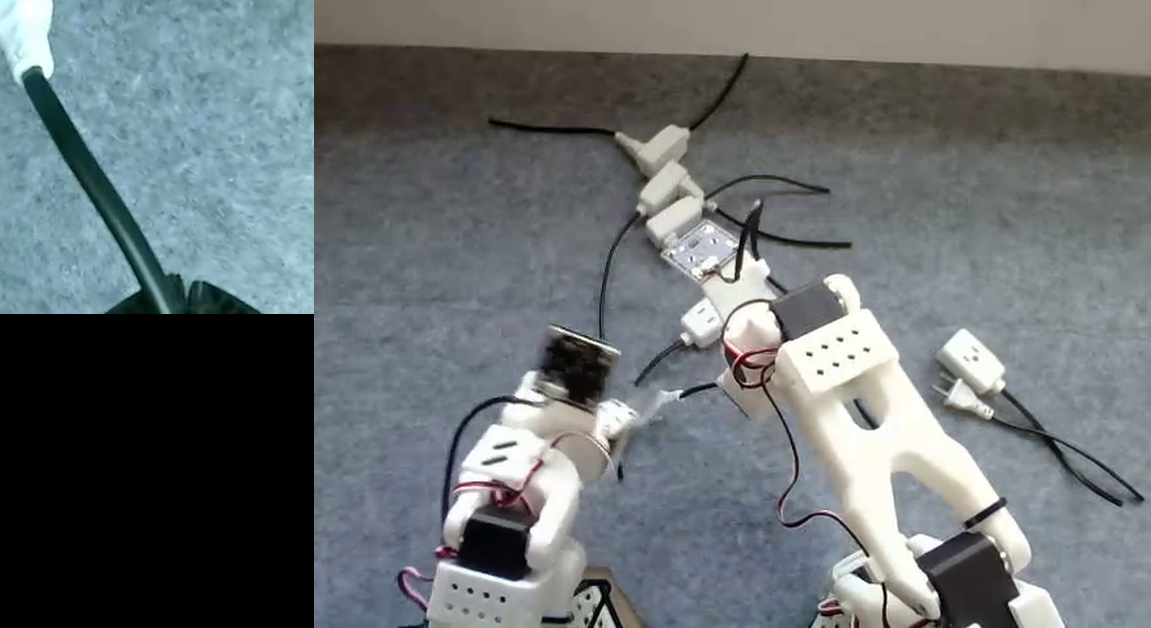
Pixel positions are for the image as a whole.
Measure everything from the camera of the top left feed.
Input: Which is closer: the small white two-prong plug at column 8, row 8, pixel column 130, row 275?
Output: the small white two-prong plug at column 8, row 8
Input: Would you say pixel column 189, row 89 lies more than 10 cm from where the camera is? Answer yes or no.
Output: yes
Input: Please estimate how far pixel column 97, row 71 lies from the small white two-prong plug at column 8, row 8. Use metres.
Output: 0.037 m
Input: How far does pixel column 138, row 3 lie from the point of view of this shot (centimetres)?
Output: 16.7 cm
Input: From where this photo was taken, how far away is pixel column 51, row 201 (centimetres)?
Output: 18.5 cm
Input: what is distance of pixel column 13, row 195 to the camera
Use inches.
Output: 7.3 in
